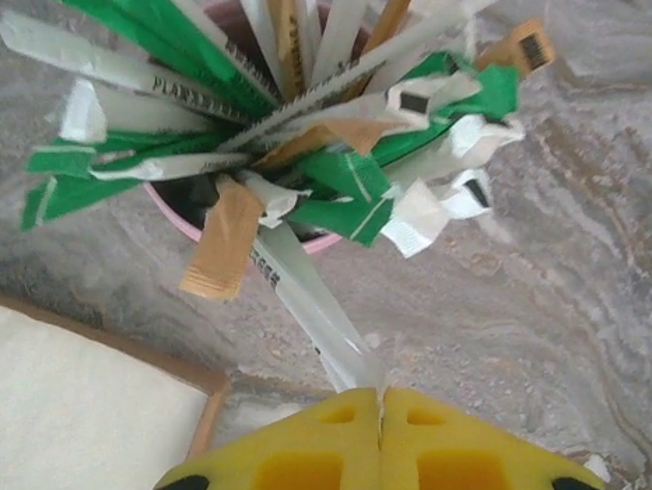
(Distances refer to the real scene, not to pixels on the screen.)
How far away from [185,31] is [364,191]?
85mm

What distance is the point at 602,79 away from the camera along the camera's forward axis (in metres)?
0.400

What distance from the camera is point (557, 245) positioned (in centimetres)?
38.2

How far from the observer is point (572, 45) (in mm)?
400

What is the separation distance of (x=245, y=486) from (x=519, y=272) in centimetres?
34.2

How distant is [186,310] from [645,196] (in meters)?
0.339

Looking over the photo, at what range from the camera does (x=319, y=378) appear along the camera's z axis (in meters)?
0.354

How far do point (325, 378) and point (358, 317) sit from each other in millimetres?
44

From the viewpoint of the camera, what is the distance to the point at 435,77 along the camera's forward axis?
5.85 inches

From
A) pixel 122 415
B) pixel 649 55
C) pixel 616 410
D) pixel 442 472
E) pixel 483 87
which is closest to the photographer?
pixel 442 472

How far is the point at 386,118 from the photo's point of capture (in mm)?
141

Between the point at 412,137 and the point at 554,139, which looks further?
the point at 554,139

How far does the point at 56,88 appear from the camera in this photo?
1.161ft

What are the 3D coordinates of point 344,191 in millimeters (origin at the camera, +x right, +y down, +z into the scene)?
(5, -15, 152)

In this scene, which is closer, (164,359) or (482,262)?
(164,359)

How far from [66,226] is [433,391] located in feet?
0.829

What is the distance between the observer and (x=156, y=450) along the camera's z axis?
0.973 ft

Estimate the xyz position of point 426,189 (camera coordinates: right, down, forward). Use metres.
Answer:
(0.027, -0.015, 0.148)

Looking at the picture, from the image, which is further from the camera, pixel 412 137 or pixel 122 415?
pixel 122 415

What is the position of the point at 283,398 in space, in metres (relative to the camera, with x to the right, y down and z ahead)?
(-0.026, 0.095, 0.350)

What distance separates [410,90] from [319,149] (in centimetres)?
3.2

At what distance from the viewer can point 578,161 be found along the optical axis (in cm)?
39.0

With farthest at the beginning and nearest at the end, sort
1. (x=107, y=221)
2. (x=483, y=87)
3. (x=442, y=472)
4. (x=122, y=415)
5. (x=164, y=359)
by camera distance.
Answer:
(x=107, y=221) → (x=164, y=359) → (x=122, y=415) → (x=483, y=87) → (x=442, y=472)
